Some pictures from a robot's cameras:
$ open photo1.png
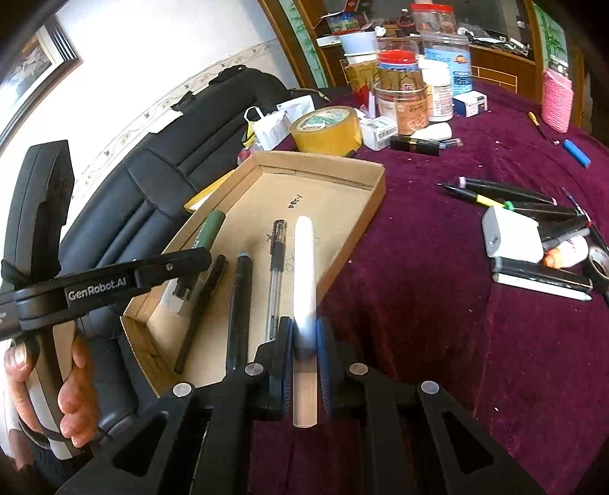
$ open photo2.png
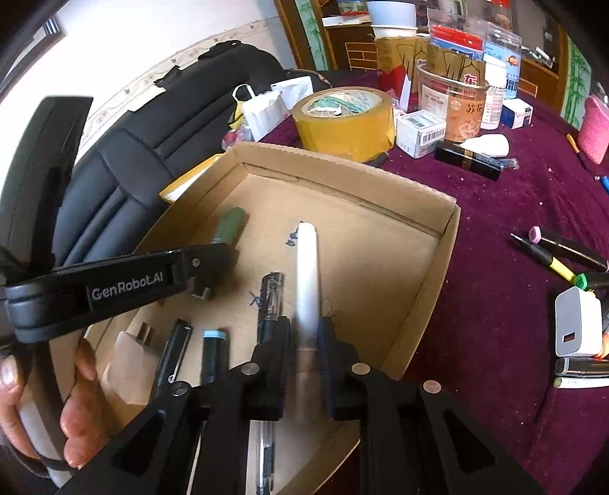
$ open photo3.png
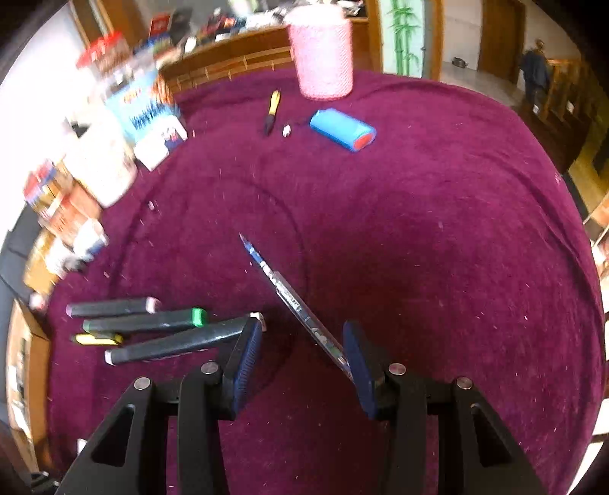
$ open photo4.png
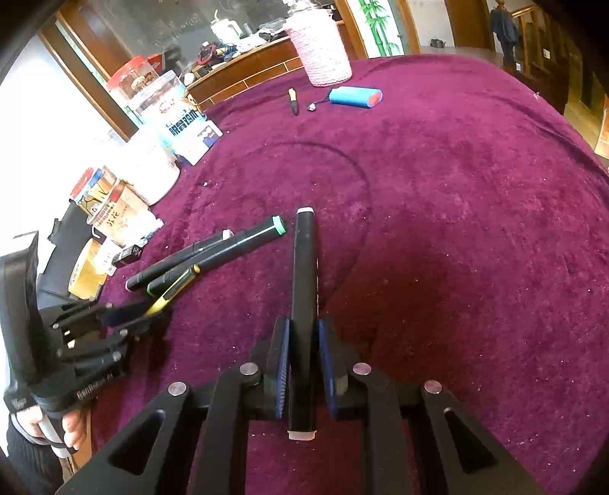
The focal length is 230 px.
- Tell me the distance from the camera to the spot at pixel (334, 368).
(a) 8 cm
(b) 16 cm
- (a)
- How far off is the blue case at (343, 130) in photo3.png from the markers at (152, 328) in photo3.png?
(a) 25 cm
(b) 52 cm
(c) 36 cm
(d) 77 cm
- (a)
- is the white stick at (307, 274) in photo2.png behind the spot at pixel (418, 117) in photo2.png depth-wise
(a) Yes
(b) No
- (b)
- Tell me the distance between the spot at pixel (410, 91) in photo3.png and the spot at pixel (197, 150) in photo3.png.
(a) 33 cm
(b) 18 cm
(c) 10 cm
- (a)
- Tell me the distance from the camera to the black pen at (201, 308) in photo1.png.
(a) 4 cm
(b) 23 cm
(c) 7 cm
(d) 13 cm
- (b)
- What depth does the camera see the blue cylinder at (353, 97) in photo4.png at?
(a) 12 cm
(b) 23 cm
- (b)
